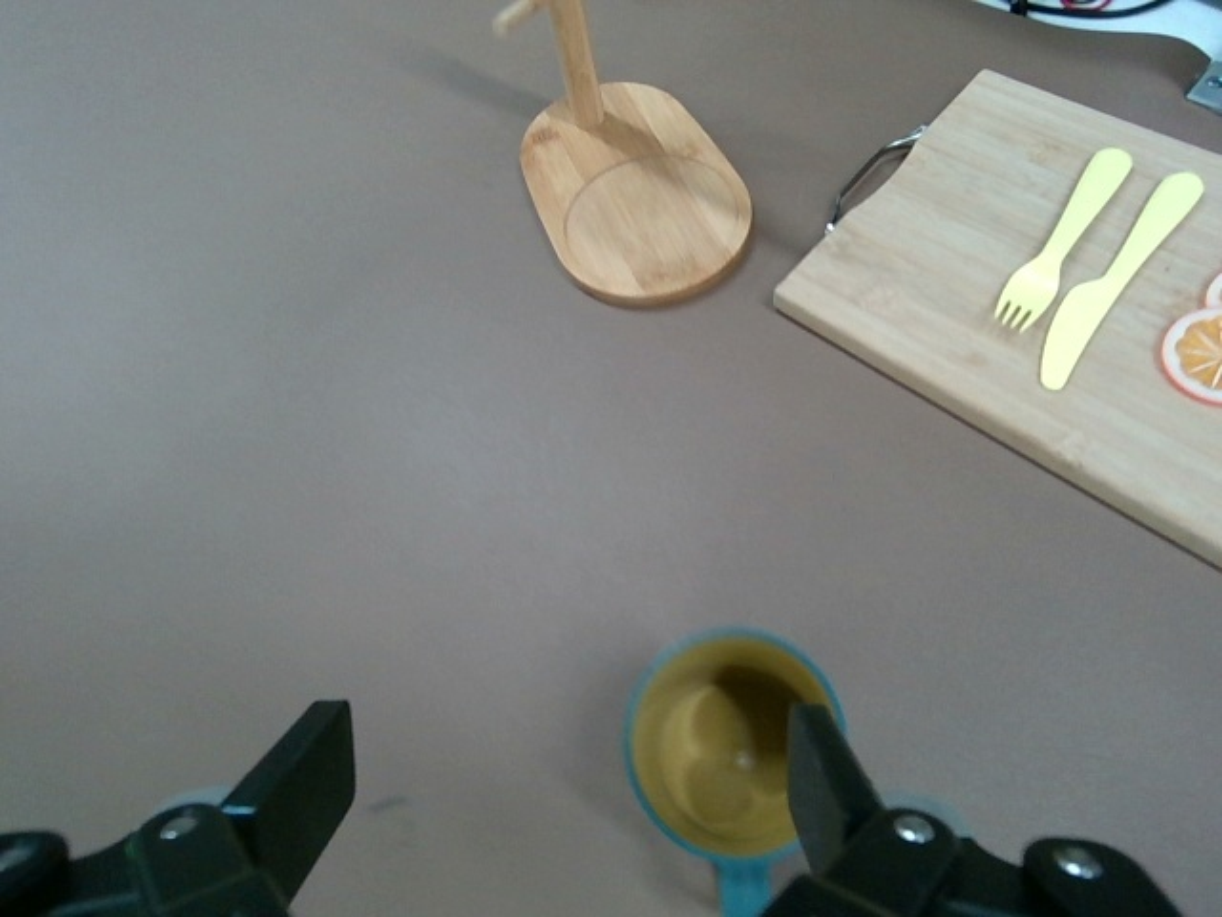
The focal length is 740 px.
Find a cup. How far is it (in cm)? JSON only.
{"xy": [707, 730], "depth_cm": 30.5}
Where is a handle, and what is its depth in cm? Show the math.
Location: (745, 883)
Edge pixels: (720, 890), (769, 886)
Size in the image = sqrt((769 - 720)**2 + (890 - 886)**2) = 49 px
Actual size ~ 1.8 cm
Distance = focal length * actual size / size in the image = 740 * 1.8 / 49 = 27.2 cm
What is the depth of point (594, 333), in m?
0.483
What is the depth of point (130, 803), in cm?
39.4
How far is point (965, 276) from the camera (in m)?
0.439
